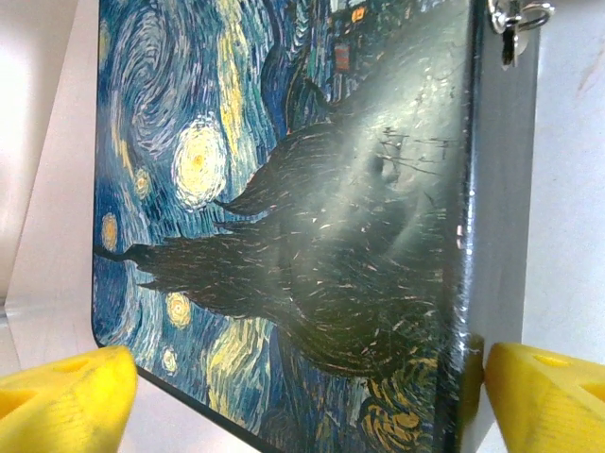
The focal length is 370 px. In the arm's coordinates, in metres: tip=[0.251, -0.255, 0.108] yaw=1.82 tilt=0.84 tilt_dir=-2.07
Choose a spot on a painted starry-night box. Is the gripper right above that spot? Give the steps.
Painted starry-night box: at (286, 142)
Spot straight below the gripper: (316, 359)
Gap right in the picture ≈ -0.007 m
Gap up in the picture ≈ 0.058 m
Picture right, in the arm's axes = (cos(yaw), sin(yaw)) = (cos(1.82), sin(1.82)) = (-0.247, 0.969)
Picture up, in the arm's axes = (-sin(yaw), cos(yaw)) = (-0.969, -0.247)
Move = gap right × picture right + gap up × picture up = -0.007 × (-0.247, 0.969) + 0.058 × (-0.969, -0.247) = (-0.054, -0.021) m
New position = tip + move = (0.251, -0.255) + (-0.054, -0.021) = (0.197, -0.276) m
Length of the move = √((-0.054)² + (-0.021)²) = 0.058 m
Lined up (within 0.02 m)? 0.058 ≥ 0.02, so no
